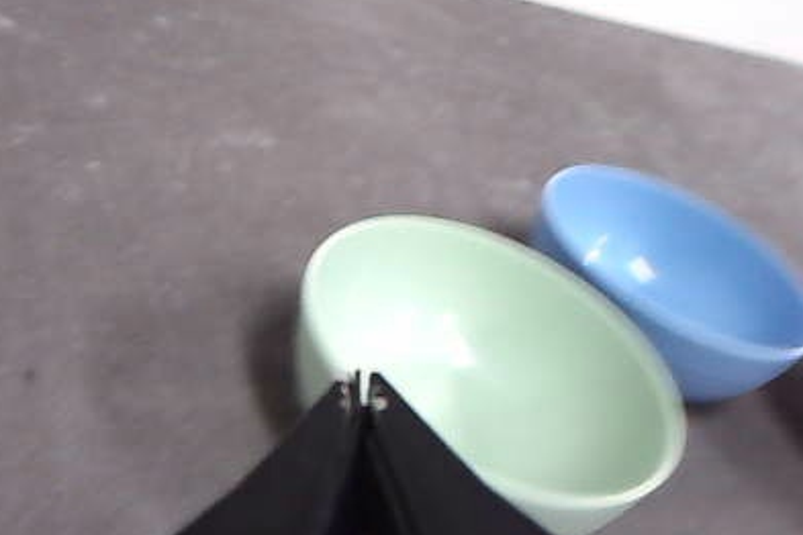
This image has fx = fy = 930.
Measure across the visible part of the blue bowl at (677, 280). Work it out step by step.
Actual span ≈ 13.6 cm
Opposite edges: (575, 165), (779, 374)
Span in the image = √((779 − 575)² + (374 − 165)²) = 292 px
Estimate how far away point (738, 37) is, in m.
1.06
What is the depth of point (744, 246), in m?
0.48
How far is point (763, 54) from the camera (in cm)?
110.4
